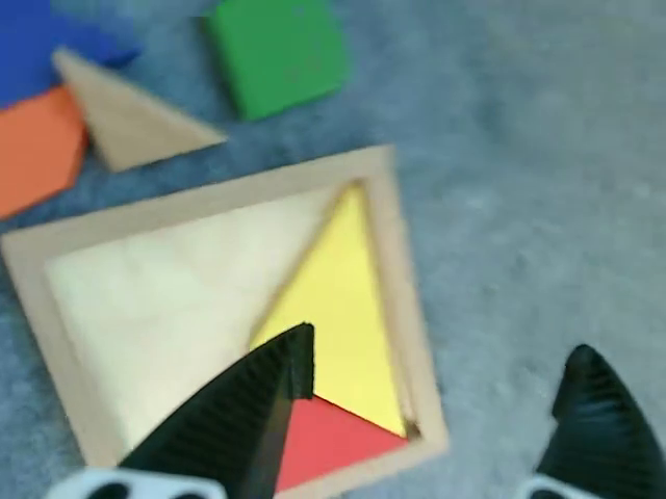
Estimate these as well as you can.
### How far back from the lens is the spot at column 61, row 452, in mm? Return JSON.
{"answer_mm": 157}

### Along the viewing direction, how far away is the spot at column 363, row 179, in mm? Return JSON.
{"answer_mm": 157}

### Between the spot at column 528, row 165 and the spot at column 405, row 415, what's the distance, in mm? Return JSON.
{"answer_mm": 106}

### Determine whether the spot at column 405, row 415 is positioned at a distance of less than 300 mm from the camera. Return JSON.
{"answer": true}

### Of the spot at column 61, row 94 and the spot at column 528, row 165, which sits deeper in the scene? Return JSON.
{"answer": "spot at column 528, row 165"}

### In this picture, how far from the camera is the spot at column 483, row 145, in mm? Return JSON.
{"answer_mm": 175}

